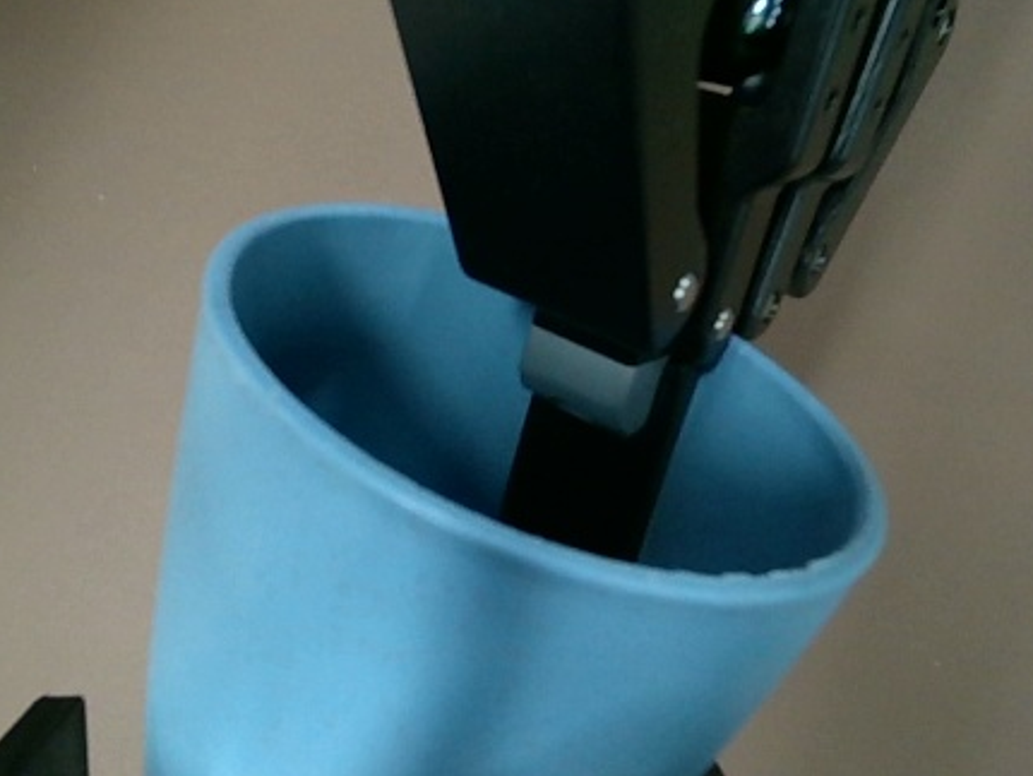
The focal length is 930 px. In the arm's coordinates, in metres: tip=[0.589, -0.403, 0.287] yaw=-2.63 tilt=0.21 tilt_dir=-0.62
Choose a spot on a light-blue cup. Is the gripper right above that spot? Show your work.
Light-blue cup: at (428, 714)
Where the gripper would land: (364, 718)
Offset right in the image ≈ 0.016 m
Offset up in the image ≈ 0.014 m
Image right, in the arm's axes = (cos(yaw), sin(yaw)) = (cos(-2.63), sin(-2.63)) = (-0.872, -0.490)
Image up, in the arm's axes = (-sin(yaw), cos(yaw)) = (0.490, -0.872)
Move = offset right * image right + offset up * image up = 0.016 * (-0.872, -0.490) + 0.014 * (0.490, -0.872) = (-0.007, -0.020) m
Target = tip + move = (0.589, -0.403) + (-0.007, -0.020) = (0.582, -0.423) m
Distance to move = sqrt((-0.007)^2 + (-0.020)^2) = 0.021 m
Lined up (within 0.02 m)? 0.021 >= 0.02, so no
